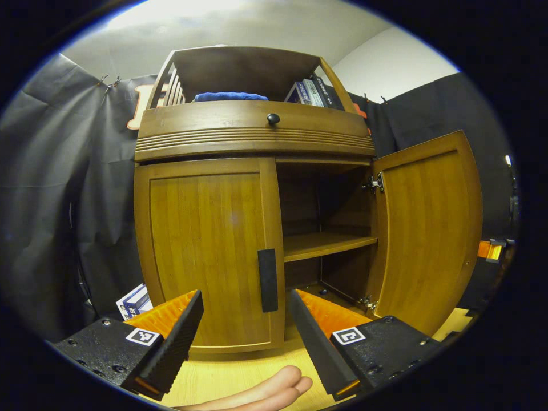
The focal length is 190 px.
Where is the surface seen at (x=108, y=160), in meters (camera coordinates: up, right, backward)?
(0.217, -0.661, -0.491)

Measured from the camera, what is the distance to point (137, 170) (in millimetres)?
259

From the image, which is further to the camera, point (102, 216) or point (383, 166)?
point (102, 216)

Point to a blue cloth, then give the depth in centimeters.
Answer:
(230,96), 34.5 centimeters

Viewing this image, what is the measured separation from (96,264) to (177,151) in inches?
23.35

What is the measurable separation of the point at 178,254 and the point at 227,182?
0.560 feet

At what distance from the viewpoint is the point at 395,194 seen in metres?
0.351

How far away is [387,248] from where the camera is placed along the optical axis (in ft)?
1.227

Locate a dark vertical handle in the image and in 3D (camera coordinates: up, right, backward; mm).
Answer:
(268, 279), at (-147, -7, -294)

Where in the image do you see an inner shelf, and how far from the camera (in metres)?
(327, 245), 0.408 metres

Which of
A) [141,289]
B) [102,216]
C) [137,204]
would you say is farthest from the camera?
[102,216]

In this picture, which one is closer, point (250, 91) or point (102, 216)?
point (102, 216)

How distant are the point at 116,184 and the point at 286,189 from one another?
0.698m

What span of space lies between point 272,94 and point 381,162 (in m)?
0.617

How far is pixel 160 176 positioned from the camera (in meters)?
0.271

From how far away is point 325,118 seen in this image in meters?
0.376

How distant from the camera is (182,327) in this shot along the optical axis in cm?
7.8

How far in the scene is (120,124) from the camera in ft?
1.673

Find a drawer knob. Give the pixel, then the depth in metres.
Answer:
(273, 119), 0.319 metres

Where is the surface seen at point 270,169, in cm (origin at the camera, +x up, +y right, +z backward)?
(7.6, -0.6, -33.2)

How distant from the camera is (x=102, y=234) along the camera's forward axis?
44.3cm

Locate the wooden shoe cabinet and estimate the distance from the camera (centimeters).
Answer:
(253,134), 32.2 centimeters

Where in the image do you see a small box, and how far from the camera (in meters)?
[136, 299], 0.268 meters
